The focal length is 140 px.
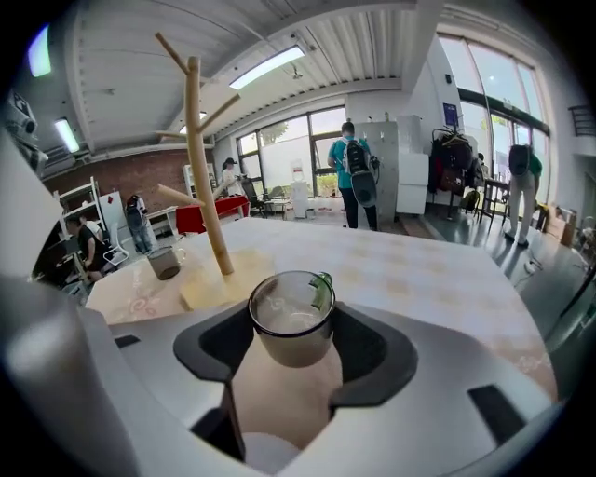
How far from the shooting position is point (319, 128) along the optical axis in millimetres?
2896

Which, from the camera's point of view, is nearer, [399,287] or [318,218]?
[399,287]

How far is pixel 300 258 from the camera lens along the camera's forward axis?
24.7 centimetres

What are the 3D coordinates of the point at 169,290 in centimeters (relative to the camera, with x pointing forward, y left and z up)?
(17.8, 21.0, -9.0)

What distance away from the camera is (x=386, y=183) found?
215.0 centimetres

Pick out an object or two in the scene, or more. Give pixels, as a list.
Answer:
- glass cup (292, 322)

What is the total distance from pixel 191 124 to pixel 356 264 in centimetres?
30.6

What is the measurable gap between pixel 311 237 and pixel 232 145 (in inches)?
193.64

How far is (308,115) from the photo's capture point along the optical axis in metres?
2.841

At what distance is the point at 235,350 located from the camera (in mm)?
65

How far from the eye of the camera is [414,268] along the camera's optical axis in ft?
0.587

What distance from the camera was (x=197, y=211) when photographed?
3.960 feet

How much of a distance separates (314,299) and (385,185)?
9.021ft

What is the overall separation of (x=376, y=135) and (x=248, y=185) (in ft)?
10.270

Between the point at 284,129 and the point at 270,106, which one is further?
the point at 284,129

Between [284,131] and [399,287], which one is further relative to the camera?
[284,131]

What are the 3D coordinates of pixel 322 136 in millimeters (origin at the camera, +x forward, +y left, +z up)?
(2958, -625, 2399)

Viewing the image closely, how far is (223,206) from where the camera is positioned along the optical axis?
142.8 cm
